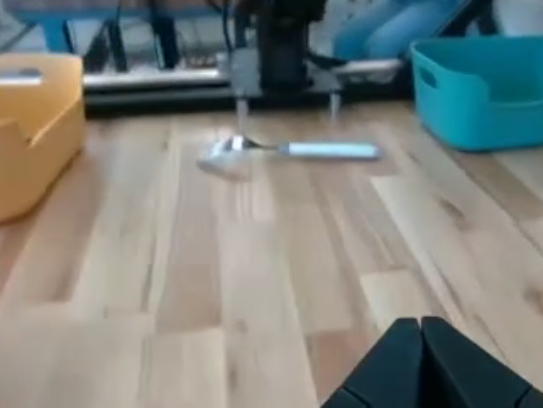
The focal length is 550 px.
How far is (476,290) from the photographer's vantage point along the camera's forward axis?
13.06 inches

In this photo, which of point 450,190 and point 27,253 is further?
point 450,190

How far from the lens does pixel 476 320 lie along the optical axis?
1.007ft

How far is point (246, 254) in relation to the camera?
39.1 cm

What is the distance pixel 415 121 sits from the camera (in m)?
0.602

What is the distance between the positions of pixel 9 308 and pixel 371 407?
0.340 metres

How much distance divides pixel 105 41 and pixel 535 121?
2.158 meters

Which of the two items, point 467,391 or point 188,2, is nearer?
point 467,391

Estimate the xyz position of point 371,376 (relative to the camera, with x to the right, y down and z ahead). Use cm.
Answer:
(1.4, 2.4, 7.4)

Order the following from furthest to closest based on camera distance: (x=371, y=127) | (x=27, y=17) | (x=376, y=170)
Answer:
(x=27, y=17) > (x=371, y=127) > (x=376, y=170)

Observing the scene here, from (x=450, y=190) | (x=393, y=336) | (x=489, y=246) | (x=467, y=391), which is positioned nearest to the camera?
(x=467, y=391)

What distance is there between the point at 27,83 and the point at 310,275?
1.236 ft

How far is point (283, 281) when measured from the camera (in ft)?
1.176

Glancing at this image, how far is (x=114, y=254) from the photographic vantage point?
1.327 ft

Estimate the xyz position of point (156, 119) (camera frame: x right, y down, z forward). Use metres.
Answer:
(-0.122, -0.091, 0.643)

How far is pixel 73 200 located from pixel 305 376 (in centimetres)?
28.2

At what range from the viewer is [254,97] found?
64.7cm

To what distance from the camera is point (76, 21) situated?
1632 mm

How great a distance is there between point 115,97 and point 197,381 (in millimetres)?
456

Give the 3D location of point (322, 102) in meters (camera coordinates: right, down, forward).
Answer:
(0.062, -0.119, 0.658)

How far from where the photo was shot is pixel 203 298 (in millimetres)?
351

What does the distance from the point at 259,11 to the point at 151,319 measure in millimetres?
402
